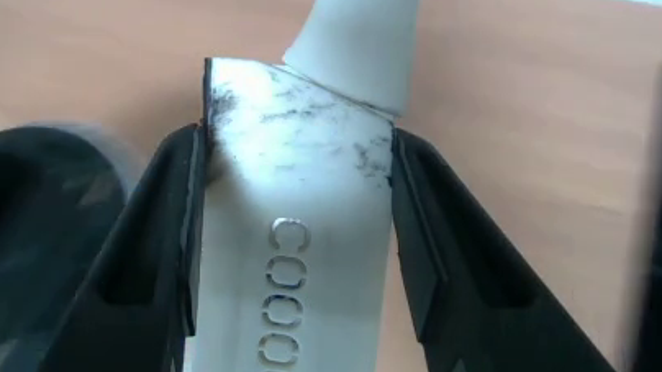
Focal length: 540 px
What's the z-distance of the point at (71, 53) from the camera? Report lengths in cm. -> It's about 60 cm away.
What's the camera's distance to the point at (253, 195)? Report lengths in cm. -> Maybe 13 cm.
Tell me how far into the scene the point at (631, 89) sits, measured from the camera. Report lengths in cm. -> Close to 55 cm.
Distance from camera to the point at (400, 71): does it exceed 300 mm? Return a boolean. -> false
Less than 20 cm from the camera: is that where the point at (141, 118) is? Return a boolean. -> false
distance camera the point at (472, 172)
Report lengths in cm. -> It's 51 cm away.
